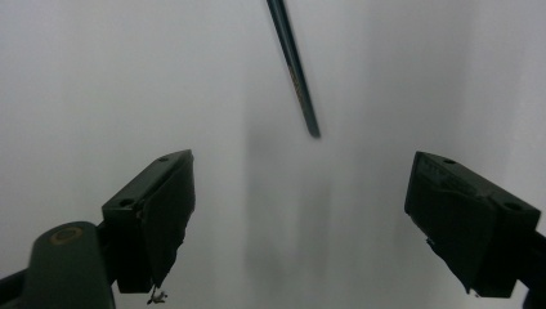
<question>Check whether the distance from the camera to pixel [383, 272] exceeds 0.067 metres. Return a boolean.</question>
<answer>True</answer>
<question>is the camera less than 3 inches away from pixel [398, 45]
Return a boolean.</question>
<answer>False</answer>
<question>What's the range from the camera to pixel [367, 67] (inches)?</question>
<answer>Depth: 5.7 inches.</answer>
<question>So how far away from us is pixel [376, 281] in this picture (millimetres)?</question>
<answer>The depth is 164 millimetres.</answer>
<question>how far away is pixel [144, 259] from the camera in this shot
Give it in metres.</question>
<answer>The camera is 0.062 metres from pixel [144, 259].</answer>
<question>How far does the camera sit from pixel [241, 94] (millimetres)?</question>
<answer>Pixel [241, 94] sits about 146 millimetres away.</answer>
